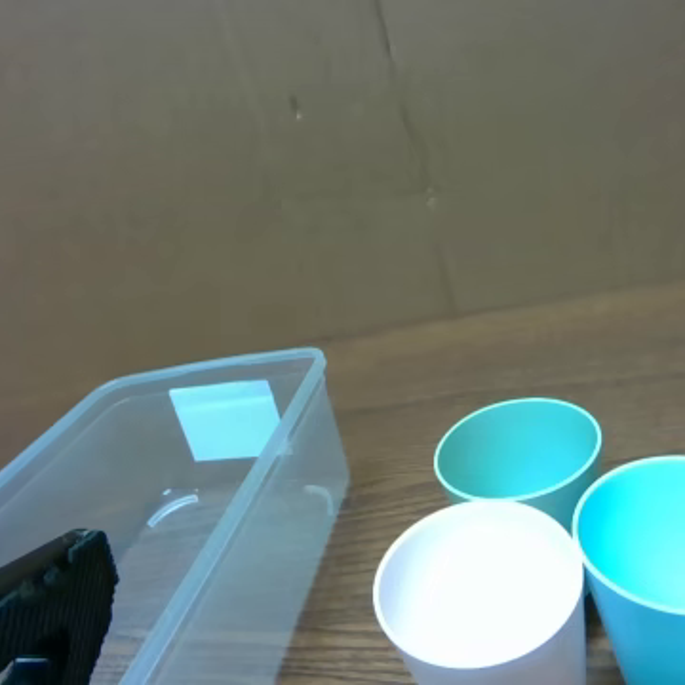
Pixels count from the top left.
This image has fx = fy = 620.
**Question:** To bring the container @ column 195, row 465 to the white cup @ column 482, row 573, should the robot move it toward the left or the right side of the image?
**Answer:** Right.

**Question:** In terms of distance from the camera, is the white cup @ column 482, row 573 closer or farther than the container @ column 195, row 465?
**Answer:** Closer.

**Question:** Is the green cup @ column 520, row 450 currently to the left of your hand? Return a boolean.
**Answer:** False

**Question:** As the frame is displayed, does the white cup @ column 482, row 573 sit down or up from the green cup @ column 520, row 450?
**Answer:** Down.

